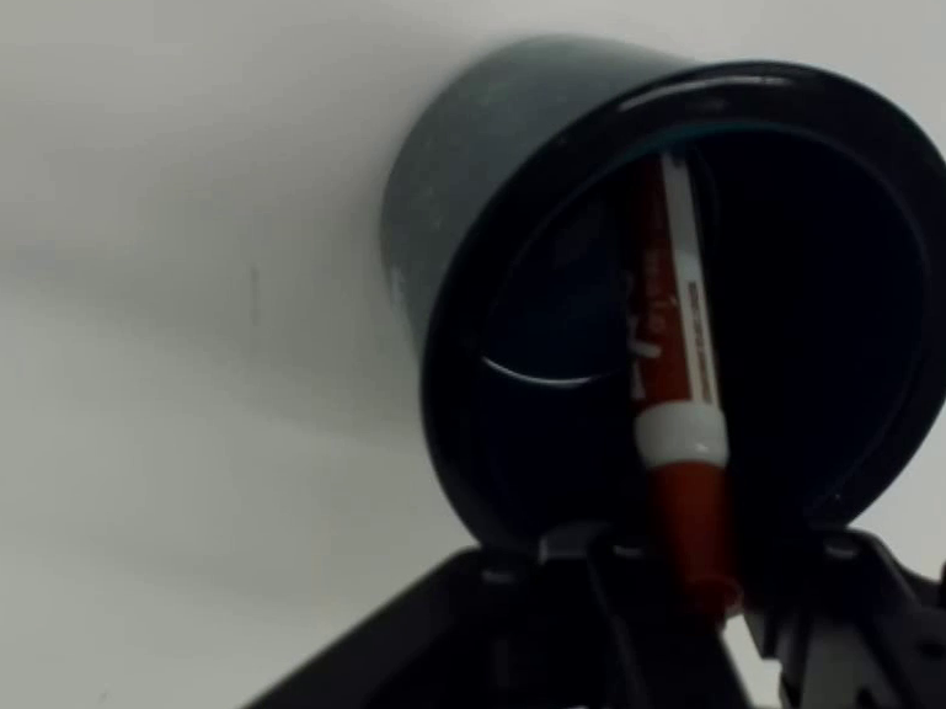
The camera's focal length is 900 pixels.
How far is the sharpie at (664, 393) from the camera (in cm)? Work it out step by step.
Real size ≈ 1.5 cm
Endpoints: (633, 397), (717, 387)
Size in pixels = √((717 − 633)² + (397 − 387)²) = 85 px
Distance from the camera = focal length × real size / size in pixels = 900 × 1.5 / 85 = 15.9 cm
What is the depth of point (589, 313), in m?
0.228
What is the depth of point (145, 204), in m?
0.208
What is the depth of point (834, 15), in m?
0.232
